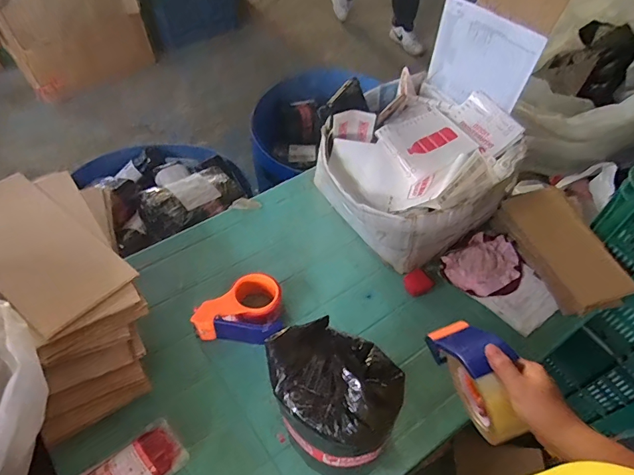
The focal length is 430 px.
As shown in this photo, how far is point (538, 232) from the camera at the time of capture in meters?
0.864

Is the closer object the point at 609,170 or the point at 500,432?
the point at 500,432

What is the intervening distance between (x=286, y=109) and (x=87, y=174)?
0.745 metres

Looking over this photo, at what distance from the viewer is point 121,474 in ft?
1.859

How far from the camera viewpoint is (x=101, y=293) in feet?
2.090

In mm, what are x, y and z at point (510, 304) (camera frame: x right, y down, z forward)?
(363, 127, 791)

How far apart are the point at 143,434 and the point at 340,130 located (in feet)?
2.147

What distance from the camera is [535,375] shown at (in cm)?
45.7

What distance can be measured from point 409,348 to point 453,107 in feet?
1.654

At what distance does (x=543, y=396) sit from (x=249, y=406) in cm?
42.9

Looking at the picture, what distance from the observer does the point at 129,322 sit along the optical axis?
63.0 cm

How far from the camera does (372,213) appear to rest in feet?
2.520

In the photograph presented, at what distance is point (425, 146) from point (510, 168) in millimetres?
164

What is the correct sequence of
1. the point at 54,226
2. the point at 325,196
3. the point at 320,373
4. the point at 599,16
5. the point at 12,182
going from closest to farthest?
1. the point at 320,373
2. the point at 54,226
3. the point at 12,182
4. the point at 325,196
5. the point at 599,16

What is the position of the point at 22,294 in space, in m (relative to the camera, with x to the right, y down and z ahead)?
(-0.432, 0.084, 0.627)

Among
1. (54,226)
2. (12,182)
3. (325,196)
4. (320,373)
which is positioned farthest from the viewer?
(325,196)

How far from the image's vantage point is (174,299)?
79.0cm

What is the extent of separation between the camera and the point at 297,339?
1.582 ft

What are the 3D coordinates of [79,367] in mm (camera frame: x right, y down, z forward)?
(-340, 188, 602)

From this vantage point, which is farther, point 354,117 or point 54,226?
point 354,117

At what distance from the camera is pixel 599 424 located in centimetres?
104.9

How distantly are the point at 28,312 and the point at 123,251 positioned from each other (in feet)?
1.777

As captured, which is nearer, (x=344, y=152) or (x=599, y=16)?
(x=344, y=152)
